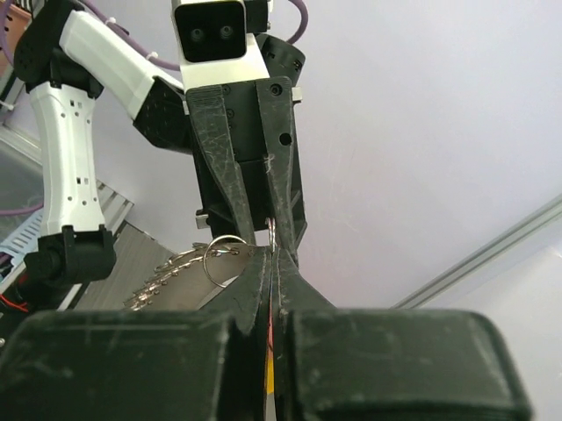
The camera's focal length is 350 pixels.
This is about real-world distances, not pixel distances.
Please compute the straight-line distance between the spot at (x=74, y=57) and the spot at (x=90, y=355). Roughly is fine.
48 centimetres.

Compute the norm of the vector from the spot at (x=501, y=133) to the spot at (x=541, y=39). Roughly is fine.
18 centimetres.

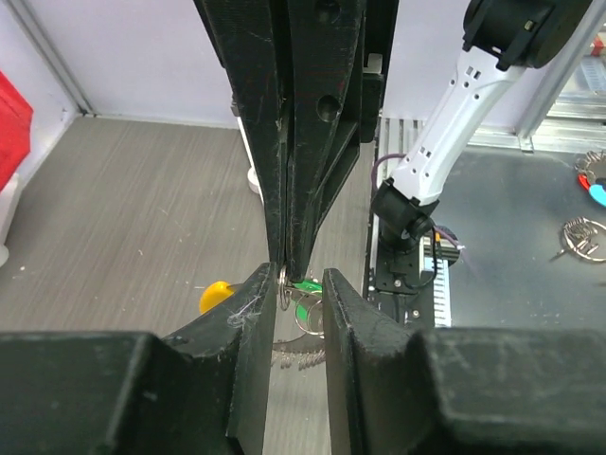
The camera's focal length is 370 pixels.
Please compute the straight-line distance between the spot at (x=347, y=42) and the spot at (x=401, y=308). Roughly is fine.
51 centimetres.

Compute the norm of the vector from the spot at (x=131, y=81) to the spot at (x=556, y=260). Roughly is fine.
91 centimetres.

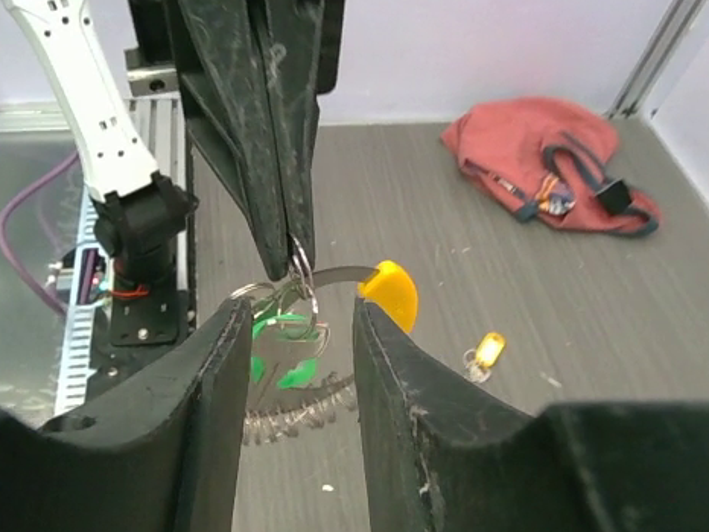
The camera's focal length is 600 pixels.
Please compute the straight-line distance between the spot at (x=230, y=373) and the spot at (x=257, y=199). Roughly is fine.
8 centimetres.

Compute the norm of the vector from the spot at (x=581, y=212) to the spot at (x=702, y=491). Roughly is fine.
80 centimetres.

